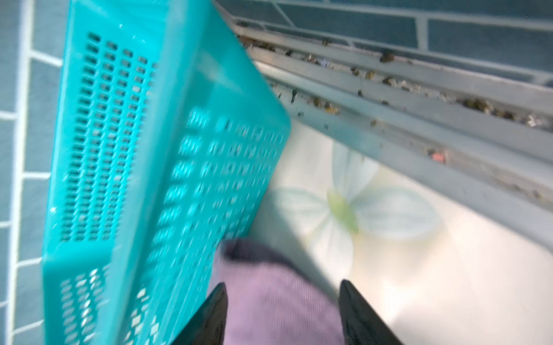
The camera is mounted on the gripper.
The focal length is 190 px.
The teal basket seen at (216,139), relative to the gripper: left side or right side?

That's left.

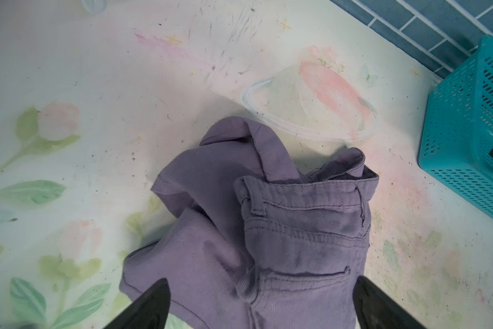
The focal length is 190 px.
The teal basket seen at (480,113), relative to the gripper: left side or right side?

That's right.

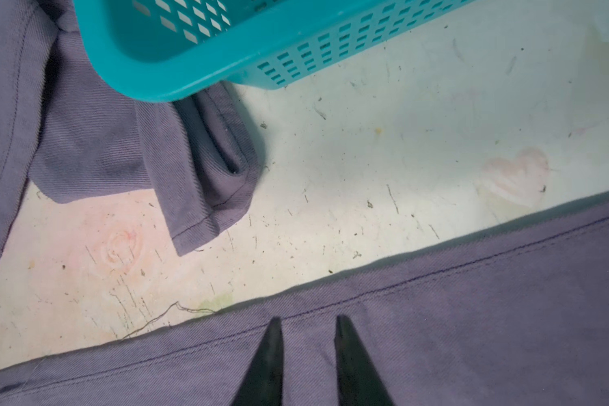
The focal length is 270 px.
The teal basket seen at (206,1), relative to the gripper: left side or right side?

That's left.

